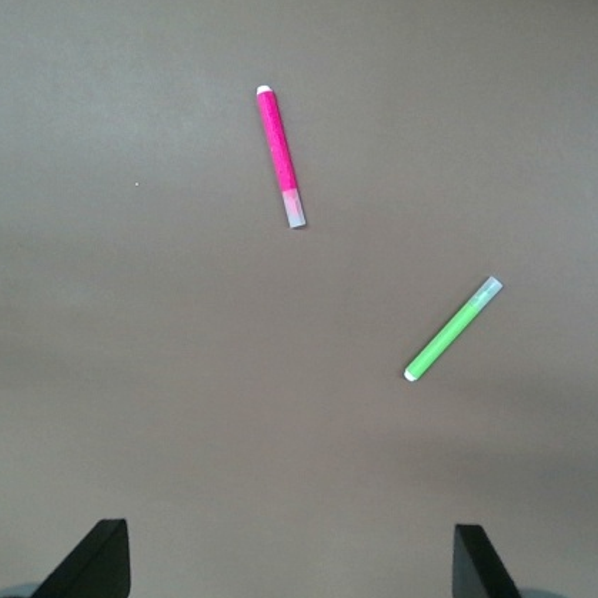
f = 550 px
Input: Which horizontal direction must the slim green pen at [453, 328] itself travel to be centred in the picture?
Output: left
Input: To drag the slim green pen at [453, 328] across to the slim pink pen at [279, 154], does it go up or down in the image?
Output: up
Input: Which direction, right or left, would a robot push the slim pink pen at [279, 154] to get it to the slim green pen at [453, 328]?
Output: right
